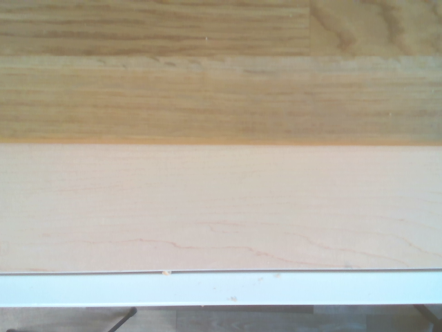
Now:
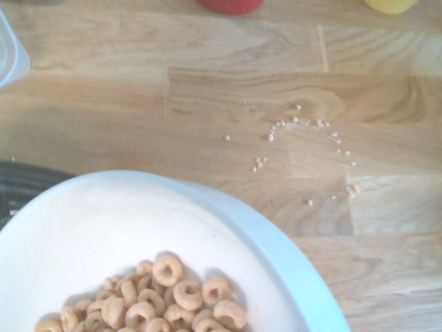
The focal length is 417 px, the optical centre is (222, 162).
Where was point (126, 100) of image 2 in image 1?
out of view
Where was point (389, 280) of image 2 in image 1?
out of view
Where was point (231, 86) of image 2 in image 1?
out of view
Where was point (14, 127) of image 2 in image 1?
out of view
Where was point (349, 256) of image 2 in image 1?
out of view
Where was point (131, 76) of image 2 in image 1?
out of view
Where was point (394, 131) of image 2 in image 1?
out of view
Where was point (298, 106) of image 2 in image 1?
out of view
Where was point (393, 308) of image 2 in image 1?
out of view
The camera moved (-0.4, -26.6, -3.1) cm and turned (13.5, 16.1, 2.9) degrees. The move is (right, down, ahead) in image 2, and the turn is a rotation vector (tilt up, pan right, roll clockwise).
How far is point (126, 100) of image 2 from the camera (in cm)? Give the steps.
Match in image 1: out of view, so can't triangulate
Depth by eye ≈ 33.4 cm
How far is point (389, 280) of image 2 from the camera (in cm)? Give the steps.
Match in image 1: out of view, so can't triangulate
Depth by eye ≈ 34.7 cm
